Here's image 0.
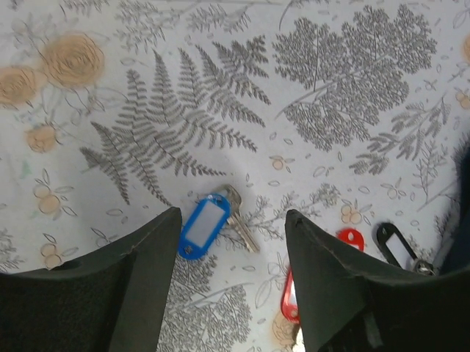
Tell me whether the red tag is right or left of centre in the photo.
right
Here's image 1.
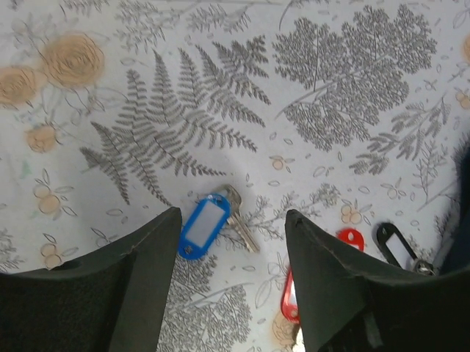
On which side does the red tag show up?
right
